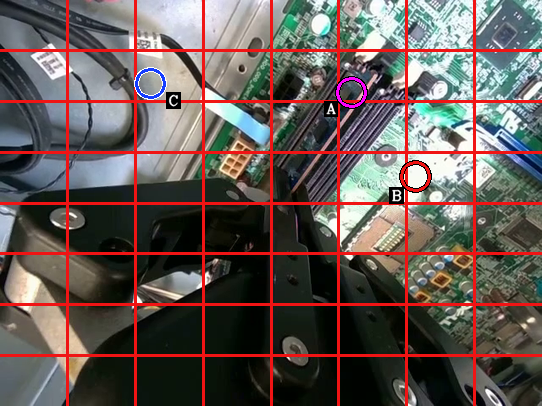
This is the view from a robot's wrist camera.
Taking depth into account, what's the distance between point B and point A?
2.5 inches
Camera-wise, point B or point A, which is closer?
Point A
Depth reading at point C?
6.7 inches
